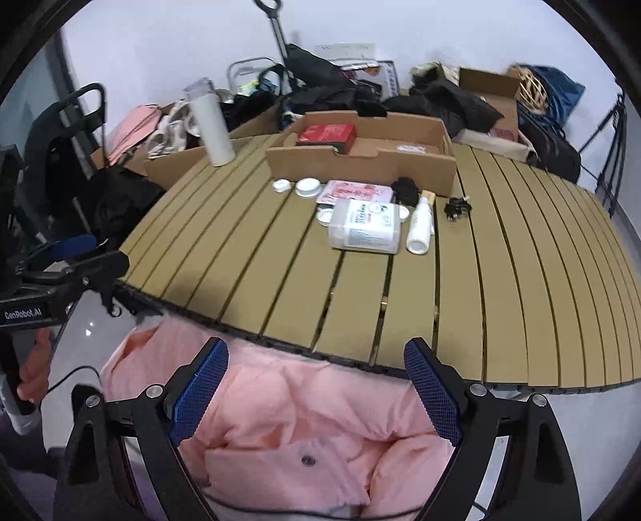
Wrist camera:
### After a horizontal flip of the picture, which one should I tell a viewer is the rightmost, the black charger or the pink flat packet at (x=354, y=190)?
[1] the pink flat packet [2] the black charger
[1] the pink flat packet

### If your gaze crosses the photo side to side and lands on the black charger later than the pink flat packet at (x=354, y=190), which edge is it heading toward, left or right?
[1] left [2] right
[2] right

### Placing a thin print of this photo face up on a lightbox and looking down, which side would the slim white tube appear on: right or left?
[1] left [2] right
[2] right

